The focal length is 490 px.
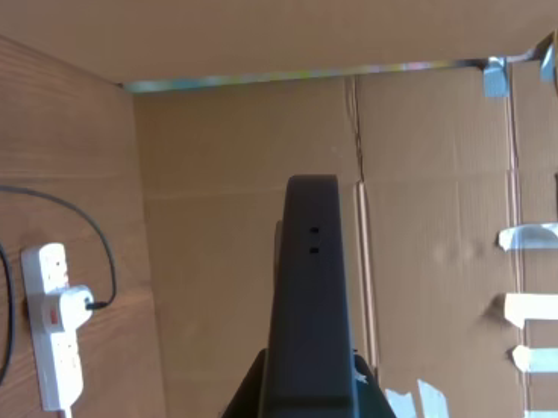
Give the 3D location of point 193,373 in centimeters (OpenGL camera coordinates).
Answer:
(-17.4, -33.9, -103.8)

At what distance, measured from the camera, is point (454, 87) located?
931 millimetres

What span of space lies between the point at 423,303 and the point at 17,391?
702mm

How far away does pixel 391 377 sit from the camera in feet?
3.250

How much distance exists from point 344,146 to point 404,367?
1.518 ft

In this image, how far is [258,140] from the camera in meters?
0.980

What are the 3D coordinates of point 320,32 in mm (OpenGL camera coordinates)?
(56, 233, -644)

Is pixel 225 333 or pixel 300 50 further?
pixel 225 333

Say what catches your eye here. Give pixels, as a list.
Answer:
- phone (314, 305)

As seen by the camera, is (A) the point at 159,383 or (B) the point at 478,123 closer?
(B) the point at 478,123

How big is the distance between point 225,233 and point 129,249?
0.183 m

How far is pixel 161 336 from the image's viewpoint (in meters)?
1.037

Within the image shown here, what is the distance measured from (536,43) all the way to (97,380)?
2.871ft

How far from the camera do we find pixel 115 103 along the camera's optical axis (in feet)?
3.017

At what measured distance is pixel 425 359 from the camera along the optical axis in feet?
3.216

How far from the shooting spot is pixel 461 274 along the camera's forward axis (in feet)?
3.146

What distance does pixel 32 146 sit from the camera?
0.659m

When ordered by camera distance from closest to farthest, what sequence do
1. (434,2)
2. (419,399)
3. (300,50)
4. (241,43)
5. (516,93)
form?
(434,2), (241,43), (300,50), (516,93), (419,399)
